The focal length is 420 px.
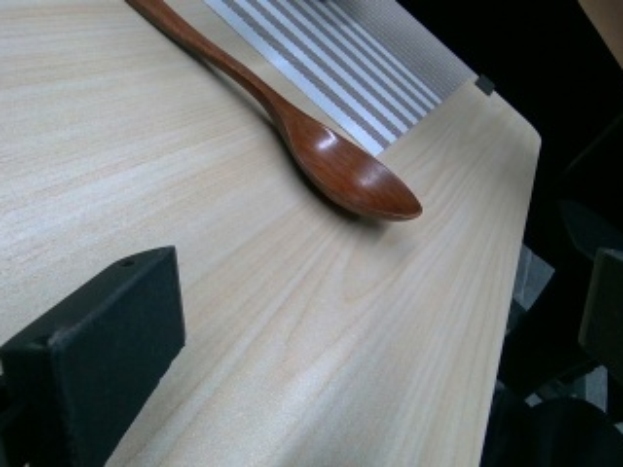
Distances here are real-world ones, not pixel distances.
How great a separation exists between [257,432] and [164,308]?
0.046 meters

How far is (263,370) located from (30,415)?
67 millimetres

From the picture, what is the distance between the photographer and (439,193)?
233 millimetres

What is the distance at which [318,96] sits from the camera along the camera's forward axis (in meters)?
0.230

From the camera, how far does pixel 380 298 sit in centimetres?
15.8

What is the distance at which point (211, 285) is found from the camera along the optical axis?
127 millimetres

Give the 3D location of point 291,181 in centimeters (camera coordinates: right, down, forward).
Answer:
(-0.8, -2.1, 17.4)

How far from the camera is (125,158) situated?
0.460 ft

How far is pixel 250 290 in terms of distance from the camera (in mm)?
132

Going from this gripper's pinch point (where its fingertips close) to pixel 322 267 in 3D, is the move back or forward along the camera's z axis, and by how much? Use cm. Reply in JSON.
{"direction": "forward", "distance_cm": 4.1}

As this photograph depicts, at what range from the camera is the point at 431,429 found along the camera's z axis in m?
0.132

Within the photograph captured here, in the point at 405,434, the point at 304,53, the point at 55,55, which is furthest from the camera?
the point at 304,53

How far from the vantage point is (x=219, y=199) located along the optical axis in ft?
0.489

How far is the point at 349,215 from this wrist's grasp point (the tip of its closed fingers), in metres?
0.069

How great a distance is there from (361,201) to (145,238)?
0.081 meters

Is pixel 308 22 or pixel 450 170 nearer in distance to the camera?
pixel 450 170

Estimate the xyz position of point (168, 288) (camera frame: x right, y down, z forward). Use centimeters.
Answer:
(-2.7, 1.1, 8.3)

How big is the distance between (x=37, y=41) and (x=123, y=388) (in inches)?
5.48

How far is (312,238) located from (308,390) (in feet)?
0.191

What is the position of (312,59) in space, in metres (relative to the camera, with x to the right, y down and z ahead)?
(0.001, -0.105, 0.255)

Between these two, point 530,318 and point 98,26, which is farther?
point 530,318

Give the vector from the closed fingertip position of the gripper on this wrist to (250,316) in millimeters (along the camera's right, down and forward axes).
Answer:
(-36, 17, 14)

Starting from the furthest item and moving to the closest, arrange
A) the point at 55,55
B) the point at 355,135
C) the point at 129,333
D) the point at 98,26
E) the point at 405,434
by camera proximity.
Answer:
the point at 355,135, the point at 98,26, the point at 55,55, the point at 405,434, the point at 129,333

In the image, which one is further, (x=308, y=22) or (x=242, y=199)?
(x=308, y=22)

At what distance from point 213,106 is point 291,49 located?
9.2 centimetres

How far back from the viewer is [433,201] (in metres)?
0.223

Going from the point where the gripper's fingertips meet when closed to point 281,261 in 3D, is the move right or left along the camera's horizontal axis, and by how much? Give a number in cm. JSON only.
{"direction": "left", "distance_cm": 2.9}
